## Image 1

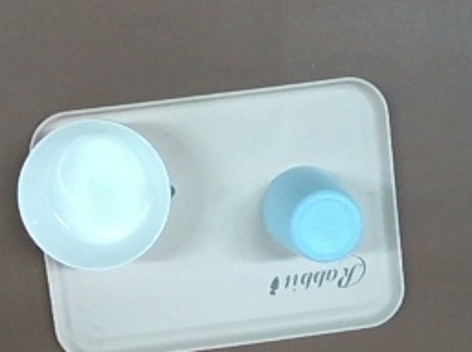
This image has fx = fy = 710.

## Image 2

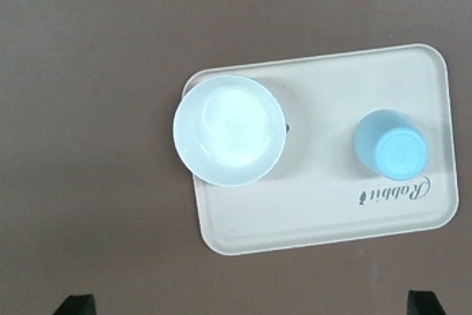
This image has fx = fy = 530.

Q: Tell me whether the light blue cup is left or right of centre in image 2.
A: Right.
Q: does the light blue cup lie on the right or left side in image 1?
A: Right.
